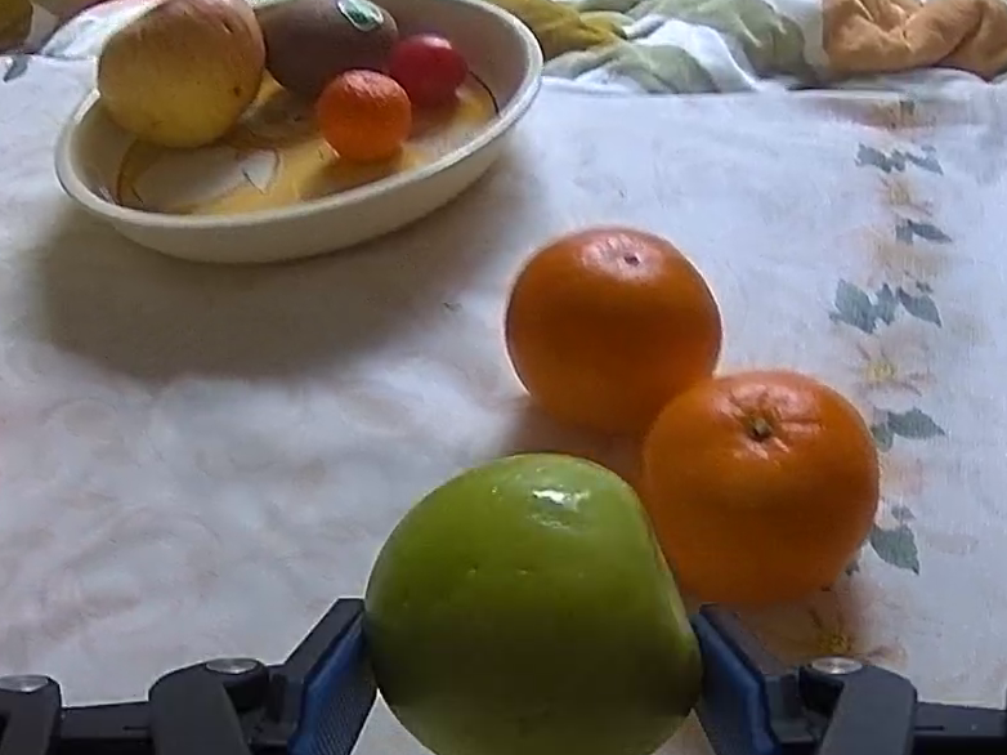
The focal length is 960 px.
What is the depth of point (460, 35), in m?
0.404
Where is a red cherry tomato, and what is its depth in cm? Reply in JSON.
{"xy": [424, 63], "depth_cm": 37.5}
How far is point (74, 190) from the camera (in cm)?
31.4
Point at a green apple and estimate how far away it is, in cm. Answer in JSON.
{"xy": [524, 616], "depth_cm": 11.3}
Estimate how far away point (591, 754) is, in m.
0.116
